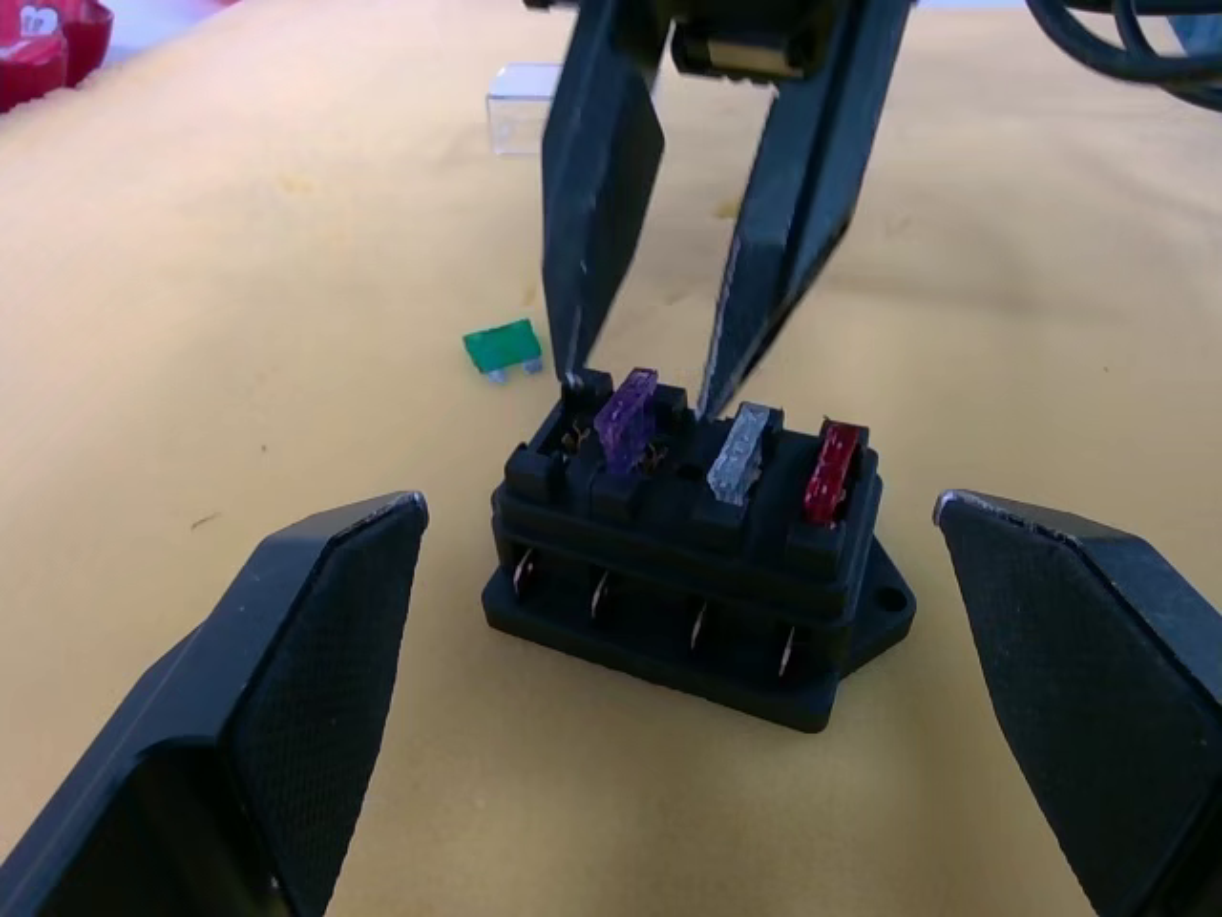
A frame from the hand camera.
Question: Advising a photographer using on-camera flash on two matching objects: which risks being underexposed, the purple fuse at column 627, row 417 or the green fuse at column 503, row 348?
[A] the green fuse [B] the purple fuse
Answer: [A]

Question: If a torch held at the camera lights two identical objects, which ends up lit more strongly, the green fuse at column 503, row 348 or the purple fuse at column 627, row 417?
[A] the purple fuse [B] the green fuse
Answer: [A]

